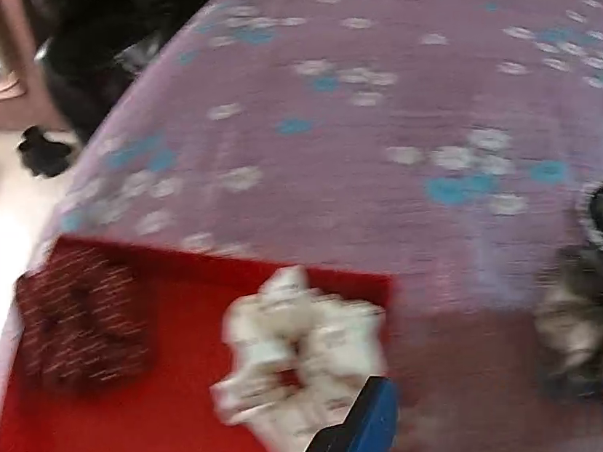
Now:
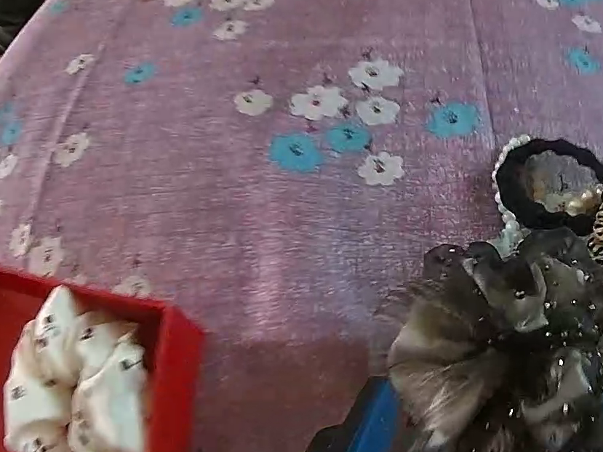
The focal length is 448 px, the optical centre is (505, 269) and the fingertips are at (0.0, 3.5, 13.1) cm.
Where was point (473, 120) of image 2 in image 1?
[562, 172]
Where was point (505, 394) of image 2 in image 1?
out of view
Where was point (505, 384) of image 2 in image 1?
out of view
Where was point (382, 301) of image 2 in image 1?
[527, 285]
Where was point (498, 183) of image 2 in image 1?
[588, 213]
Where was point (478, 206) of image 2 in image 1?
[578, 227]
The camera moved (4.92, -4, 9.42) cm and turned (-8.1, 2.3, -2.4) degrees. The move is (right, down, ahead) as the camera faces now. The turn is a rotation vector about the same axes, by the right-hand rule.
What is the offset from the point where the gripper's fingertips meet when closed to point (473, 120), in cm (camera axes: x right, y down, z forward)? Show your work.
Match in image 1: (562, 172)
Lens distortion: small
Without the rotation = (562, 172) rotated by (8.1, -2.3, 2.4) degrees = (551, 106)
Parallax in x = 551 - 473 = 78 px
Pixels from centre = 551 - 505 = 46 px
Depth = (focal length × move right - pixels from centre × move ahead) / parallax = (448 × 4.92 - 46 × 9.42) / 78 = (2204.16 - 433.32) / 78 = 1770.84 / 78 = 22.7 cm
Right of the camera ≈ -1.7 cm
Down from the camera ≈ -7.9 cm
From the fingertips = (right, down, depth) - fingertips = (-1.7, -7.9, 22.7) - (0.0, 3.5, 13.1) = (-1.7, -11.4, 9.6) cm
If I closed now, would that point be between the fingertips? no
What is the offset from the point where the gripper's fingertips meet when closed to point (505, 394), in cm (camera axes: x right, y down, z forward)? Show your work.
Match in image 1: out of view, so can't triangulate
Estimated depth ≈ 13.6 cm
Right of the camera = (x - centre x) × depth / focal length = (505 - 505) × 13.6 / 448 = 0.0 cm
Down from the camera = (y - centre y) × depth / focal length = (394 - 269) × 13.6 / 448 = 3.8 cm
From the fingertips = (right, down, depth) - fingertips = (0.0, 3.8, 13.6) - (0.0, 3.5, 13.1) = (0.0, 0.3, 0.5) cm
If I closed now, would that point be between the fingertips? yes
